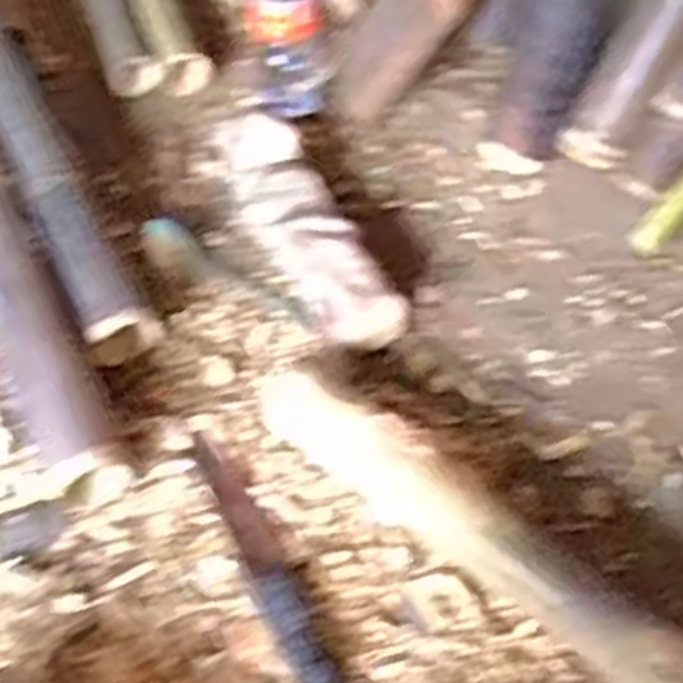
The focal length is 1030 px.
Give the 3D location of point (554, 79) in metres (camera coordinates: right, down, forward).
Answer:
(0.202, -0.249, 0.984)

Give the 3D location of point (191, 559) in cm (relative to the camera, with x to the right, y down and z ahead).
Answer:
(-11.7, 16.9, 80.3)

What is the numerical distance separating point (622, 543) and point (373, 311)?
0.898 feet

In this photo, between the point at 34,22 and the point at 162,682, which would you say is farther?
the point at 34,22

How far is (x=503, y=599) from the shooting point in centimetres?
76.0

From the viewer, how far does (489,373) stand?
0.91m

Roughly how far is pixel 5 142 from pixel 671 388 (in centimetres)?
67.7

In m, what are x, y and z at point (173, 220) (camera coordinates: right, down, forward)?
(-0.165, -0.118, 1.005)

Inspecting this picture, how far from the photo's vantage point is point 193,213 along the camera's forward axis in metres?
1.04

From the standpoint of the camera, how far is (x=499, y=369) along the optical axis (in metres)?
0.91

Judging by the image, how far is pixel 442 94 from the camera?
1.16 metres

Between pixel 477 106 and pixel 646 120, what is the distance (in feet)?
0.72

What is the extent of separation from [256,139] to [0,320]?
316 millimetres

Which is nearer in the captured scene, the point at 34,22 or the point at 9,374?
the point at 9,374

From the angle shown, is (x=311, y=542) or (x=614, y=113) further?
(x=614, y=113)

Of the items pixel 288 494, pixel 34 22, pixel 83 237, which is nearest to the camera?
pixel 288 494

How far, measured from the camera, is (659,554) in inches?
30.85

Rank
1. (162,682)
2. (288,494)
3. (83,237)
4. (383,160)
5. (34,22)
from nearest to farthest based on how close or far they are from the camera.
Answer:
(162,682), (288,494), (83,237), (383,160), (34,22)

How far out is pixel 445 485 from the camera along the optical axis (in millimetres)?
781

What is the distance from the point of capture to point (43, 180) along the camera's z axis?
3.318 feet

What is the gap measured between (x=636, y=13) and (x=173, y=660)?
690 mm

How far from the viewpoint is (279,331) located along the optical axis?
0.95 m

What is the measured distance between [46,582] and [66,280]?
0.28m
